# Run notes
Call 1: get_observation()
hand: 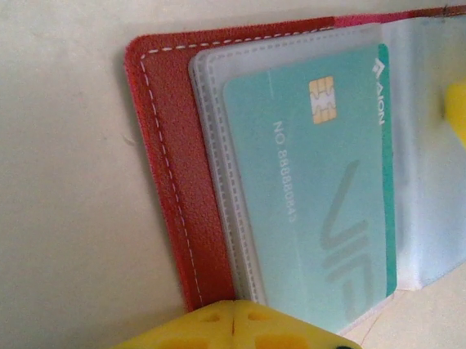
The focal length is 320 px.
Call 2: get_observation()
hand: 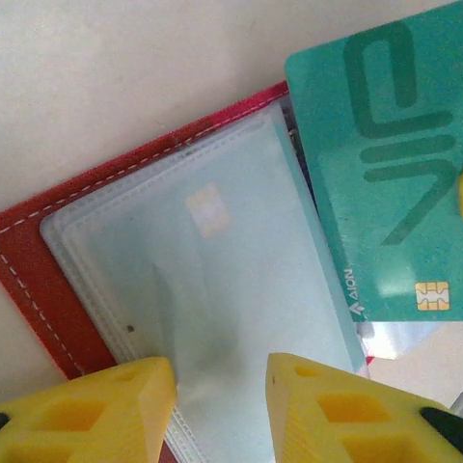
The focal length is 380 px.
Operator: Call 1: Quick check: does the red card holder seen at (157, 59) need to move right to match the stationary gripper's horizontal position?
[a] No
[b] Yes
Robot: [b] Yes
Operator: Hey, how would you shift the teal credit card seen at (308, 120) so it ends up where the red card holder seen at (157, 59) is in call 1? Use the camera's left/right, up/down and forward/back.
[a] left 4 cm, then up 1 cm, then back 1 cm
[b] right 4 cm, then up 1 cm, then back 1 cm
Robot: [a] left 4 cm, then up 1 cm, then back 1 cm
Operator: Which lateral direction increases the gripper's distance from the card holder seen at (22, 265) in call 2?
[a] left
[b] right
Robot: [b] right
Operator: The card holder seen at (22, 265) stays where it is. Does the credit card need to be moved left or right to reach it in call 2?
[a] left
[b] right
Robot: [a] left
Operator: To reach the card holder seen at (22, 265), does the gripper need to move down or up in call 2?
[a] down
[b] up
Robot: [b] up
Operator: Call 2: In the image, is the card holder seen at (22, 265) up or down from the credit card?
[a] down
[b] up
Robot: [a] down
